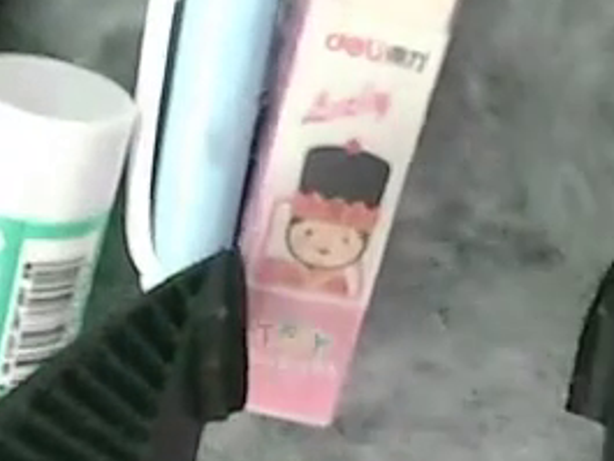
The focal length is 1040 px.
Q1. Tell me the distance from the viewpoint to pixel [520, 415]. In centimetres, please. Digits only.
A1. 14.4

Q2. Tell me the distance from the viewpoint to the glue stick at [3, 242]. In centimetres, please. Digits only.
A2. 11.4

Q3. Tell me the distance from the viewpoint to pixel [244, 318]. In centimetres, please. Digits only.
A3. 12.2

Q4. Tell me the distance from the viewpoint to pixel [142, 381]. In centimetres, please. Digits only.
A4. 10.7

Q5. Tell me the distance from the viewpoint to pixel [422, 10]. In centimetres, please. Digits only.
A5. 11.0

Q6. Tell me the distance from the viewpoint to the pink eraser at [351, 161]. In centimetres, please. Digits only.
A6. 11.5

